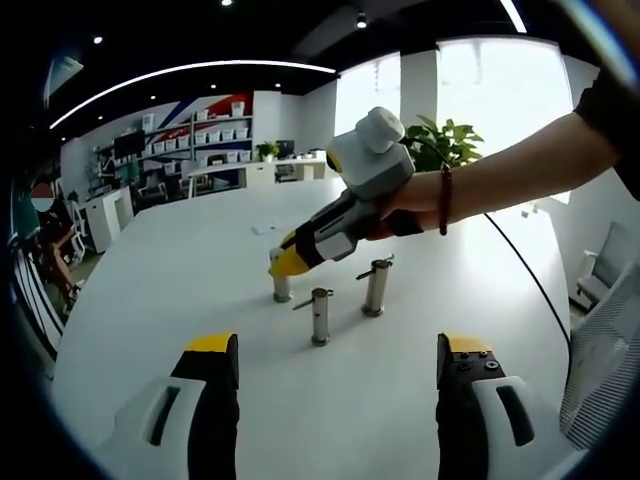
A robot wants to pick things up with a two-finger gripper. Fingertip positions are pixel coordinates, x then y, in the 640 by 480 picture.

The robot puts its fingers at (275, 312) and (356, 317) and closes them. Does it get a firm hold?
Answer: Yes

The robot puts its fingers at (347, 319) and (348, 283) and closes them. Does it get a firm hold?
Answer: No

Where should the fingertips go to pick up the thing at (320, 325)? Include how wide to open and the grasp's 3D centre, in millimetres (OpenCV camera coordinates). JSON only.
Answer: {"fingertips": [[276, 314], [354, 320]], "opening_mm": 72, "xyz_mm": [-17, 68, 183]}

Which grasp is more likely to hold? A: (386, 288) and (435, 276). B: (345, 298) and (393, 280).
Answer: B

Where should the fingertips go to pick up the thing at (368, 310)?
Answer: [[337, 295], [400, 282]]

